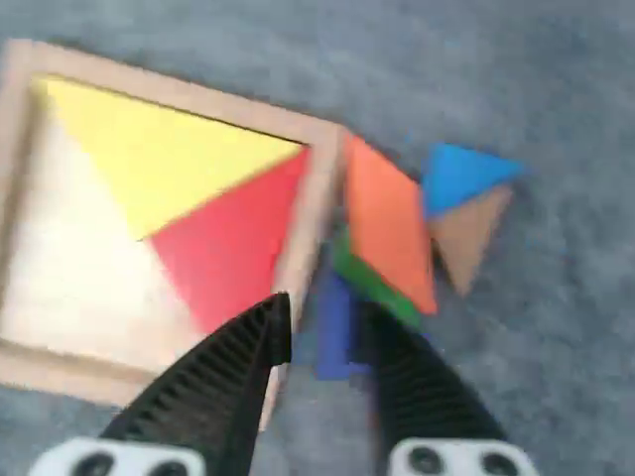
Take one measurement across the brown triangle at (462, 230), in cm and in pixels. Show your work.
Physical span ≈ 2.1 cm
Edges: (436, 219), (487, 242)
Apparent span = √((487 − 436)² + (242 − 219)²) = 56 px
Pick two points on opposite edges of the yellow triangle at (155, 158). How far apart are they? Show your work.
Physical span ≈ 4.9 cm
Edges: (134, 236), (170, 108)
Apparent span = √((170 − 134)² + (236 − 108)²) = 133 px
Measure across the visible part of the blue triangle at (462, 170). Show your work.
Physical span ≈ 2.2 cm
Edges: (450, 145), (475, 195)
Apparent span = √((475 − 450)² + (195 − 145)²) = 56 px
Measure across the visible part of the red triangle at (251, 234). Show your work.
Physical span ≈ 3.5 cm
Edges: (227, 192), (273, 273)
Apparent span = √((273 − 227)² + (273 − 192)²) = 93 px
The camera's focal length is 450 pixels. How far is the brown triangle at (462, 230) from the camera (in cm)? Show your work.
Depth = focal length × physical span / apparent span = 450 × 2.1 / 56 = 16.9 cm
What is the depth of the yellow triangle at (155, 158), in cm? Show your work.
Depth = focal length × physical span / apparent span = 450 × 4.9 / 133 = 16.6 cm
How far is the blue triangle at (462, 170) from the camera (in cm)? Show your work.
Depth = focal length × physical span / apparent span = 450 × 2.2 / 56 = 17.7 cm
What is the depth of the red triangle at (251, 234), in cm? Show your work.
Depth = focal length × physical span / apparent span = 450 × 3.5 / 93 = 16.9 cm
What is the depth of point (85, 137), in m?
0.16
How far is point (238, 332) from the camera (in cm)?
10.7
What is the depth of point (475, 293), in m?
0.18
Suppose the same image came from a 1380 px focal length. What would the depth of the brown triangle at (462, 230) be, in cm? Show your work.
Depth = focal length × physical span / apparent span = 1380 × 2.1 / 56 = 51.8 cm
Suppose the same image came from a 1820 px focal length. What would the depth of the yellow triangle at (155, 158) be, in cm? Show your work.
Depth = focal length × physical span / apparent span = 1820 × 4.9 / 133 = 67.1 cm
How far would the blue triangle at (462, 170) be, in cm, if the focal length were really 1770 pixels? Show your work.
Depth = focal length × physical span / apparent span = 1770 × 2.2 / 56 = 69.5 cm
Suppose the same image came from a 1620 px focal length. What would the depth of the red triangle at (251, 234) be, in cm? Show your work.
Depth = focal length × physical span / apparent span = 1620 × 3.5 / 93 = 61.0 cm
